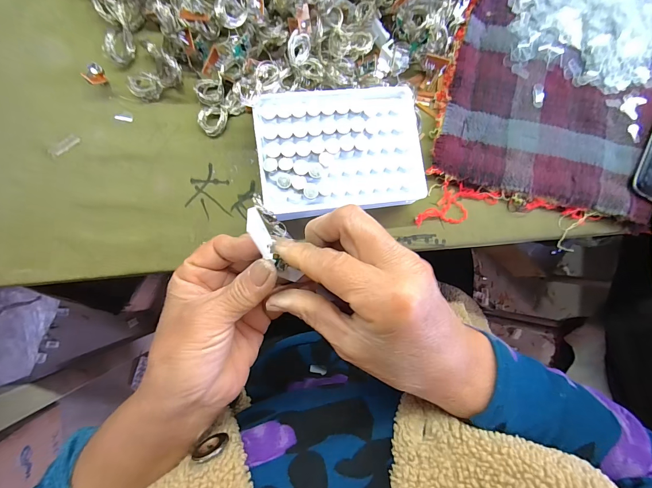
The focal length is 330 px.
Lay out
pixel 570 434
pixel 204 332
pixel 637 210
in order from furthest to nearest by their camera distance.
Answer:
pixel 637 210
pixel 570 434
pixel 204 332

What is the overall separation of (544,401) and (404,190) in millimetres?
173

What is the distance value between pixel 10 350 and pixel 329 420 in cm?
89.0

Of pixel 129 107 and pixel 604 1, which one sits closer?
pixel 129 107

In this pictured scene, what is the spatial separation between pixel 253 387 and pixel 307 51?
324 mm

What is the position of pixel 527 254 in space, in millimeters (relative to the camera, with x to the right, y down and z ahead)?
(595, 31, 971)

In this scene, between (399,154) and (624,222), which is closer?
(399,154)

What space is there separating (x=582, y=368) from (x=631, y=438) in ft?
1.855

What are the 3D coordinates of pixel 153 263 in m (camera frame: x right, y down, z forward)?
(-0.137, 0.015, 0.258)

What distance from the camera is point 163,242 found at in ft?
0.853

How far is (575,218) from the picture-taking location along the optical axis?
31.0cm

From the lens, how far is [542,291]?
3.691ft

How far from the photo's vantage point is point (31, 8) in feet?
0.859

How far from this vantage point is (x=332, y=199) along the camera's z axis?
258mm

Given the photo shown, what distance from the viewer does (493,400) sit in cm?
19.7

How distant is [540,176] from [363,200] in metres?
0.170

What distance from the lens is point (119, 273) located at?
0.257 m

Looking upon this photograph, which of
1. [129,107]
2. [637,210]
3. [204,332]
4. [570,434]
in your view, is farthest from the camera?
[637,210]

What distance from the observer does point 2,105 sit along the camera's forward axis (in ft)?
0.820

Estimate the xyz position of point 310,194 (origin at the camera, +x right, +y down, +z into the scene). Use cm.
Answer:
(-1.2, -3.7, 24.5)

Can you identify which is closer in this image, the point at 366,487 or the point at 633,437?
the point at 366,487

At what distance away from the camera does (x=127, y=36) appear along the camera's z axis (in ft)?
0.865

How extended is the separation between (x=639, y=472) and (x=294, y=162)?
1.037 feet
